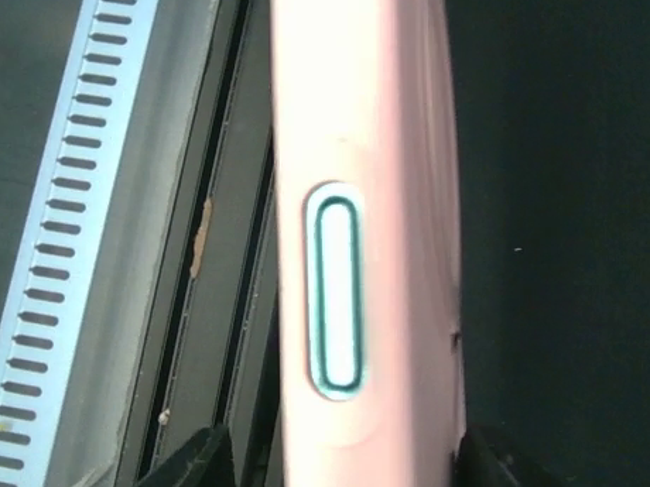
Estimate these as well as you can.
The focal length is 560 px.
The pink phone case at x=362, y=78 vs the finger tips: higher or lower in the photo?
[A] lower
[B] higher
[B] higher

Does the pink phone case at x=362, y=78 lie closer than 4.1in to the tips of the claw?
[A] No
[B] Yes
[B] Yes

